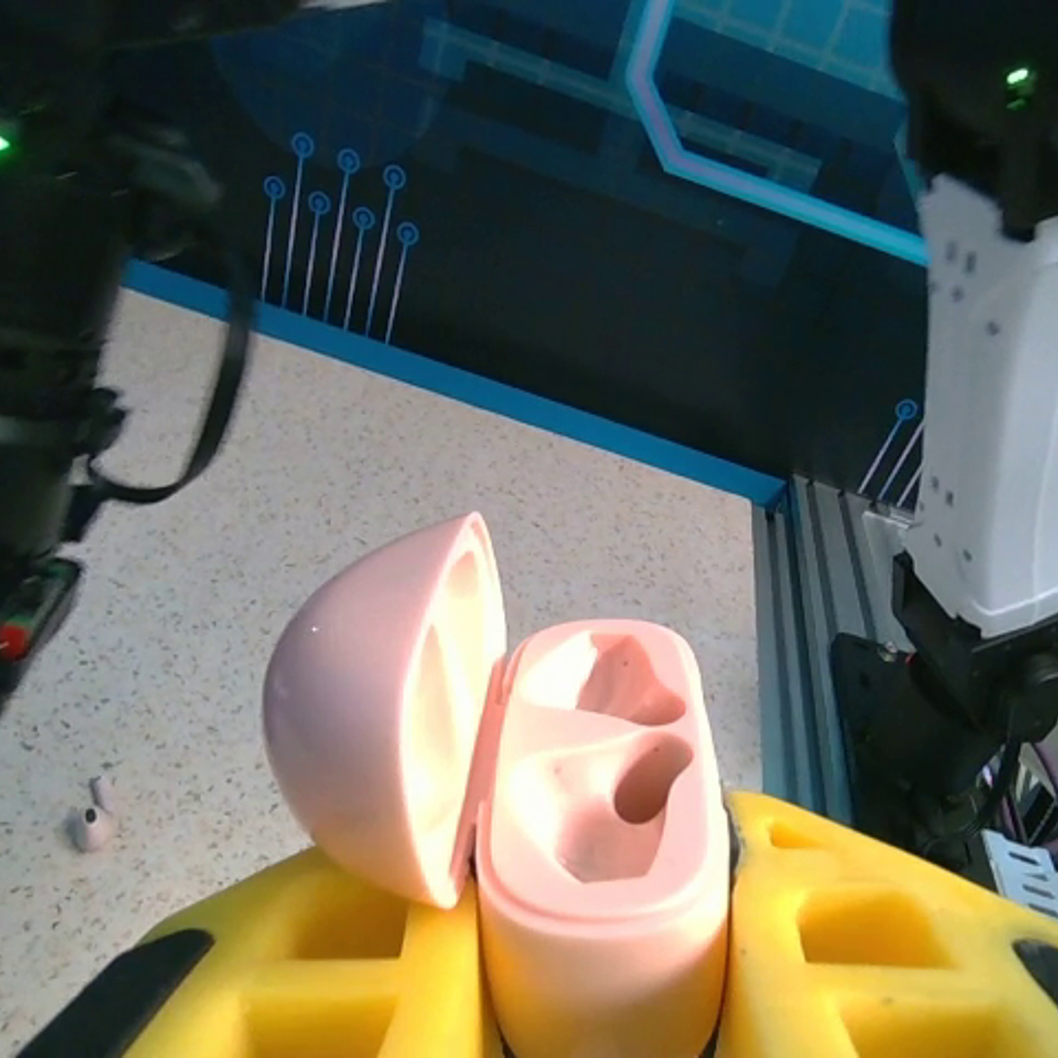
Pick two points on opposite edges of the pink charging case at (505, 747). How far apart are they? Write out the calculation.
True span ≈ 4.6 cm
Opposite edges: (340, 573), (722, 976)
Apparent span = sqrt((722 - 340)^2 + (976 - 573)^2) = 555 px
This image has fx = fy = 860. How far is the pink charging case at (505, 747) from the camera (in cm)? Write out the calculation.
Depth = focal length * true span / apparent span = 860 * 4.6 / 555 = 7.1 cm
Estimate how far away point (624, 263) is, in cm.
67.1
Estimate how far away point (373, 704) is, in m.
0.065
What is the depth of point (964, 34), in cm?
23.8
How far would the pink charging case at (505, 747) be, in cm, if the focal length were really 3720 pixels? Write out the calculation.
Depth = focal length * true span / apparent span = 3720 * 4.6 / 555 = 30.8 cm
